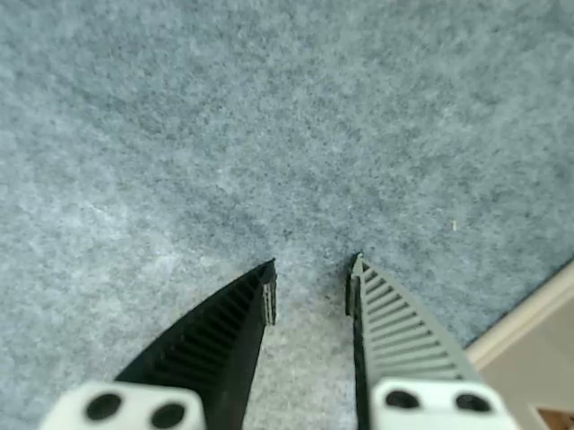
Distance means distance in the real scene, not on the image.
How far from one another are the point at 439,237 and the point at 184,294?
7.7 centimetres

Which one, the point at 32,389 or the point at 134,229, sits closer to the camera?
the point at 134,229

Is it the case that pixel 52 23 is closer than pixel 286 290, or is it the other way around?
pixel 52 23

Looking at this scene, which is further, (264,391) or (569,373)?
(264,391)

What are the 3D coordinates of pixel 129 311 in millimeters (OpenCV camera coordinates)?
(-49, 30, 127)

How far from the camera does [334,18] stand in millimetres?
97

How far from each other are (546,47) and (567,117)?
19 mm

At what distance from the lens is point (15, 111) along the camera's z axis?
0.347 ft

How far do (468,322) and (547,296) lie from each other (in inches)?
0.92

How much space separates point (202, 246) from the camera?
0.388 ft

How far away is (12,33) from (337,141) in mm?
85

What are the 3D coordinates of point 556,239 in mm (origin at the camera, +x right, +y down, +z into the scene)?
(77, 7, 116)

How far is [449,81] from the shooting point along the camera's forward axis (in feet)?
0.33

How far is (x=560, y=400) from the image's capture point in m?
0.10

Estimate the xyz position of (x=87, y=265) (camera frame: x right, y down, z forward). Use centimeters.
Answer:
(-5.9, 1.5, 12.1)

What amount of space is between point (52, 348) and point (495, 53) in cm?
15.5

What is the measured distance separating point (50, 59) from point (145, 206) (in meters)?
0.04

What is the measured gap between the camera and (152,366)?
0.274 feet

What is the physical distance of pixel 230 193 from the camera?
0.11 meters

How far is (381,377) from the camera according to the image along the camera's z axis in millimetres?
80

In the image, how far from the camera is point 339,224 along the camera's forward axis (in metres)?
0.12
